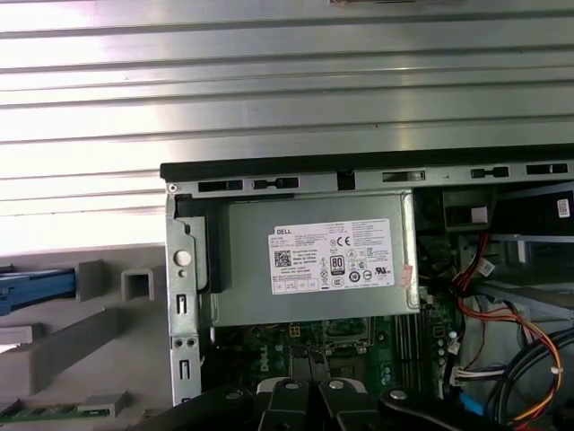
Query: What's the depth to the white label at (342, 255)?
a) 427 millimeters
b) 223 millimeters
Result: b
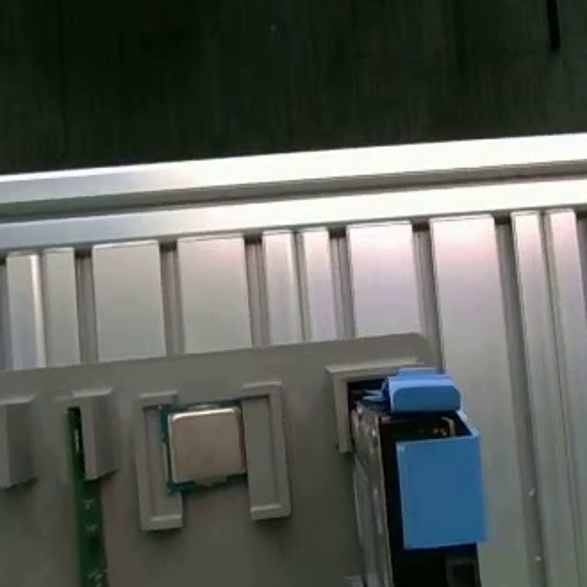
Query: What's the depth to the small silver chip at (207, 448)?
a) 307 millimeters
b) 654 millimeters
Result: a
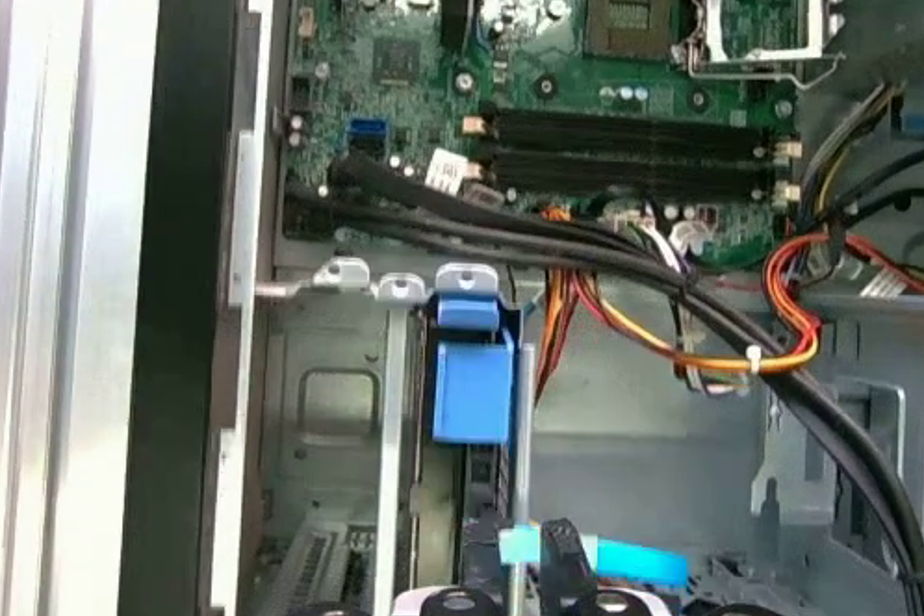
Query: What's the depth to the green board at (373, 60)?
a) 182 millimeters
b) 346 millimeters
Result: b
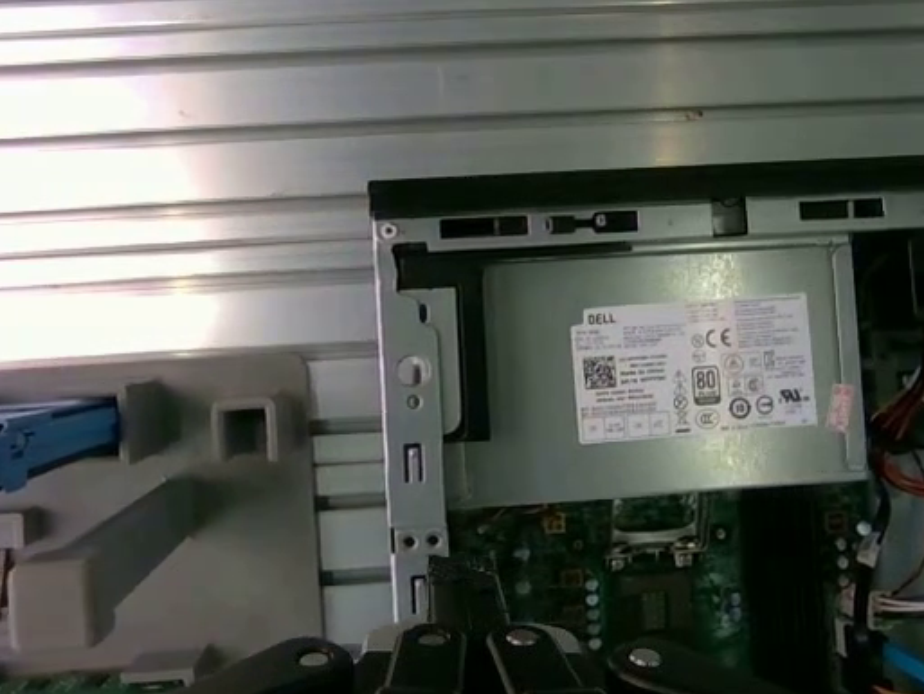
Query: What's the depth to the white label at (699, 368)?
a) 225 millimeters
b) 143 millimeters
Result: a
